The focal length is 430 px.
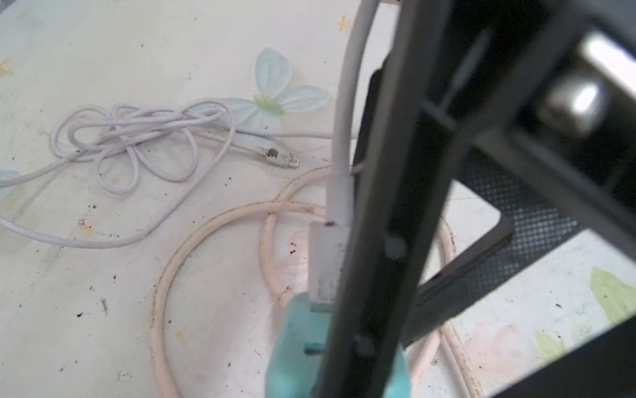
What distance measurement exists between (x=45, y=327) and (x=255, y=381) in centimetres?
13.0

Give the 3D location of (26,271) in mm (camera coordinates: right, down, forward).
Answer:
(-185, 44, 276)

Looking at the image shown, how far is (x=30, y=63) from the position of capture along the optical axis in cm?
39.6

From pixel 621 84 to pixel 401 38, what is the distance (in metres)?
0.02

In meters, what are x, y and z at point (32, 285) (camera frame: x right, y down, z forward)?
(-0.178, 0.052, 0.270)

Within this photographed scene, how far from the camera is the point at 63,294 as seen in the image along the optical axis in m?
0.27

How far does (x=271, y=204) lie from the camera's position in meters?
0.29

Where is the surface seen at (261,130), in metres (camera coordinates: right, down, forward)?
(-0.044, -0.049, 0.345)

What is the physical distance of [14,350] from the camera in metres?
0.25

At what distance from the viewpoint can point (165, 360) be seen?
23.9 cm

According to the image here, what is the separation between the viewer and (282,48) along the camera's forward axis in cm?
40.5

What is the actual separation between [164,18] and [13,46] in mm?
134

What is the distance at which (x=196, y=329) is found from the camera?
250 millimetres

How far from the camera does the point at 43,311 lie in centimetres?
25.9

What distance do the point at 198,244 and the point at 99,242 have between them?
64 mm

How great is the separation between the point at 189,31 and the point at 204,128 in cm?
12.3

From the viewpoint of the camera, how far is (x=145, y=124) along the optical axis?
350mm

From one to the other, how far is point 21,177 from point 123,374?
0.15 metres
